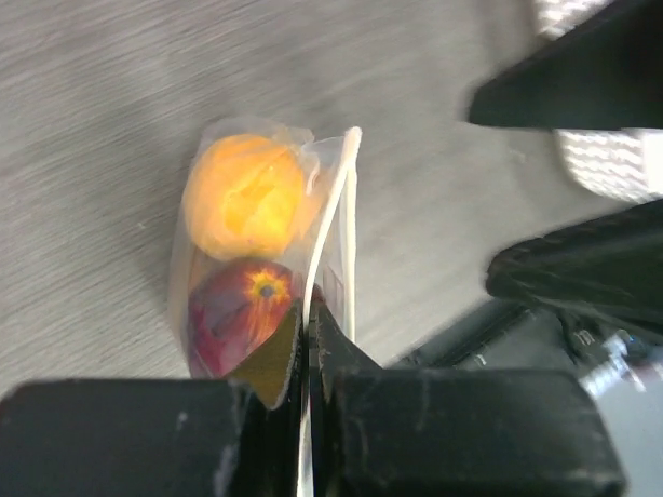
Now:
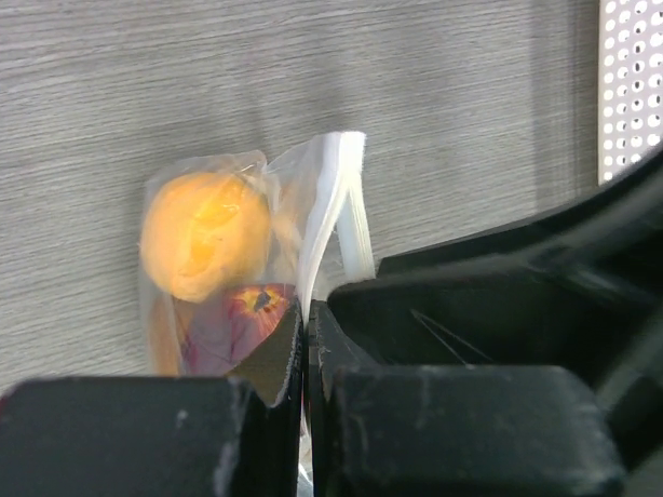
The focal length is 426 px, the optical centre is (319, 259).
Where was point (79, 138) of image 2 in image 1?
[54, 134]
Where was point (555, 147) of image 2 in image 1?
[506, 45]
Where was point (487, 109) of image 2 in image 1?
[436, 21]
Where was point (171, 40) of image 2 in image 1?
[117, 13]
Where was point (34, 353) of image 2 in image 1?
[70, 349]
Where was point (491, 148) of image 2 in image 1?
[447, 59]
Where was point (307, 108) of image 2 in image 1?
[267, 56]
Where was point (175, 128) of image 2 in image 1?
[145, 103]
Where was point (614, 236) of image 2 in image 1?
moved
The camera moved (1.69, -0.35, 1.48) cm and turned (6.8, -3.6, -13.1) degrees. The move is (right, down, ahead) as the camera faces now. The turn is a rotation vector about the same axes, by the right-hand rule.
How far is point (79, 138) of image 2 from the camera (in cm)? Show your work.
In image 1: (54, 134)
Lens distortion: small
Without the rotation = (54, 134) rotated by (-6.8, 3.6, 13.1) degrees = (125, 141)
Shift in x = 125 − 79 = 46 px
Pixels from centre = 125 − 319 = -194 px
Depth = (focal length × move right − pixels from centre × move ahead) ÷ shift = (426 × 1.69 − (-194) × 1.48) ÷ 46 = (719.94 − (-287.12)) ÷ 46 = 1007.06 ÷ 46 = 21.9 cm
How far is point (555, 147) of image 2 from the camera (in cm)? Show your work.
In image 1: (506, 45)
Lens distortion: small
Without the rotation = (506, 45) rotated by (-6.8, 3.6, 13.1) degrees = (567, 148)
Shift in x = 567 − 555 = 12 px
Pixels from centre = 567 − 319 = 248 px
Depth = (focal length × move right − pixels from centre × move ahead) ÷ shift = (426 × 1.69 − 248 × 1.48) ÷ 12 = (719.94 − 367.04) ÷ 12 = 352.9 ÷ 12 = 29.4 cm
